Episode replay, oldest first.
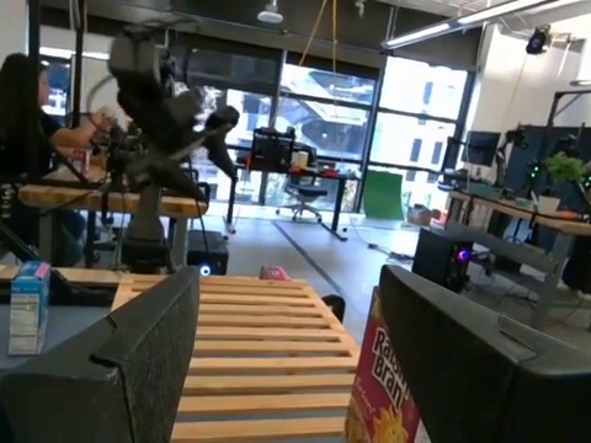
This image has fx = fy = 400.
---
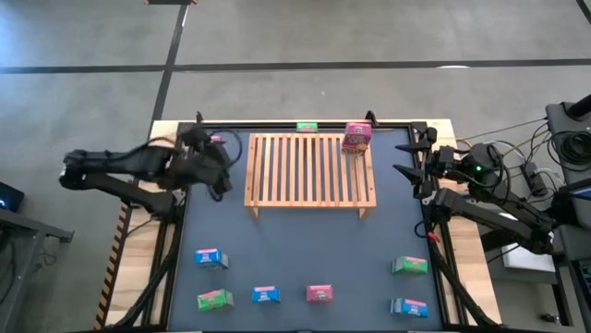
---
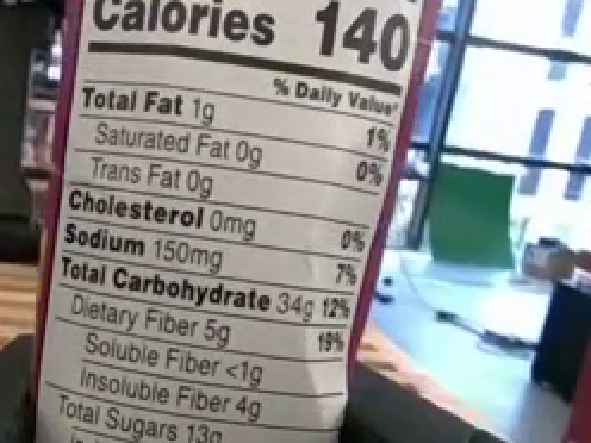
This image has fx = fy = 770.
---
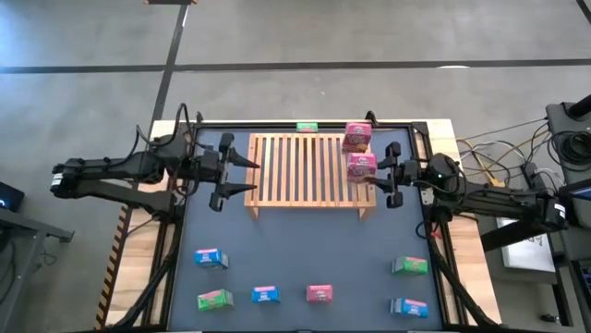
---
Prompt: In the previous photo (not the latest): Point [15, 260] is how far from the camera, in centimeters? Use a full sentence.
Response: From where the picture was taken, point [15, 260] is about 67 centimetres away.

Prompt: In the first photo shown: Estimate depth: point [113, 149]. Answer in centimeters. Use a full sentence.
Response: Point [113, 149] has a depth from the camera of 187 centimetres.

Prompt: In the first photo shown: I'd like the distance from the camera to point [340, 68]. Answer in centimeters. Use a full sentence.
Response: Along the camera's viewing axis, point [340, 68] is 496 centimetres out.

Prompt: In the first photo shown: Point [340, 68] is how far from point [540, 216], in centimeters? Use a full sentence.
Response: The estimated distance from point [340, 68] to point [540, 216] is 324 centimetres.

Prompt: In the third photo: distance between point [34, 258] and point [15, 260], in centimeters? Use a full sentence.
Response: The actual distance between point [34, 258] and point [15, 260] is close to 2 centimetres.

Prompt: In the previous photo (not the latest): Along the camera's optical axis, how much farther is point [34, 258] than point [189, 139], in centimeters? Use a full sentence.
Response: Subtracting the depth of point [189, 139] from that of point [34, 258] gives 60 centimetres.

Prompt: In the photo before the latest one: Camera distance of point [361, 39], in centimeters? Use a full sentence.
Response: Point [361, 39] sits 8 centimetres from the camera.

